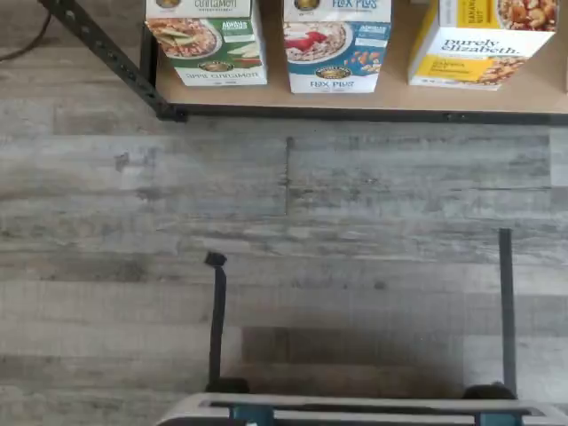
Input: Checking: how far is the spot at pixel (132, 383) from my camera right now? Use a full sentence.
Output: The camera sees the spot at pixel (132, 383) at a depth of 34.6 inches.
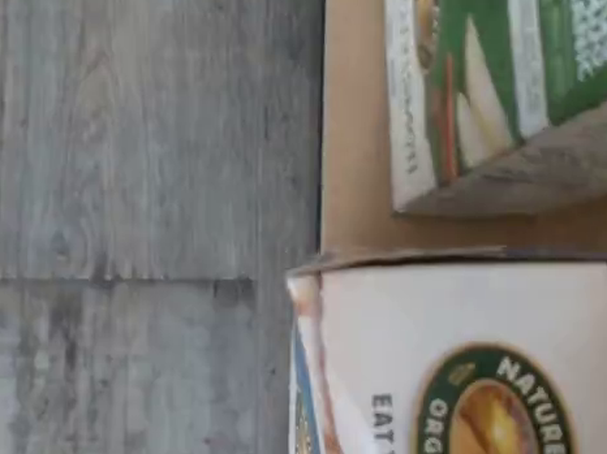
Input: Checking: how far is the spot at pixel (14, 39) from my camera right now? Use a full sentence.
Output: The camera sees the spot at pixel (14, 39) at a depth of 16.3 inches.
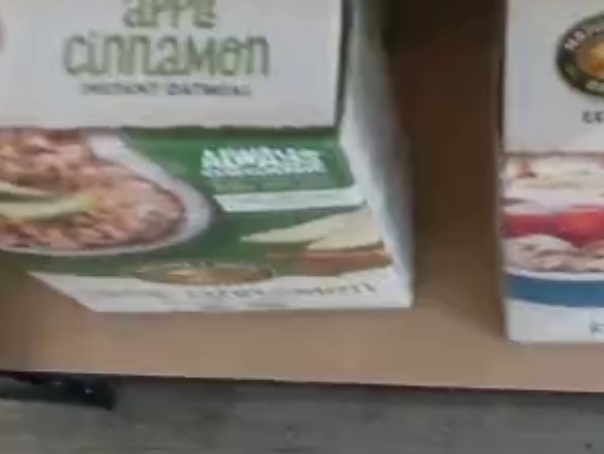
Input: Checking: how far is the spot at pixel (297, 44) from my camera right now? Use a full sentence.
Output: The camera sees the spot at pixel (297, 44) at a depth of 11.8 inches.
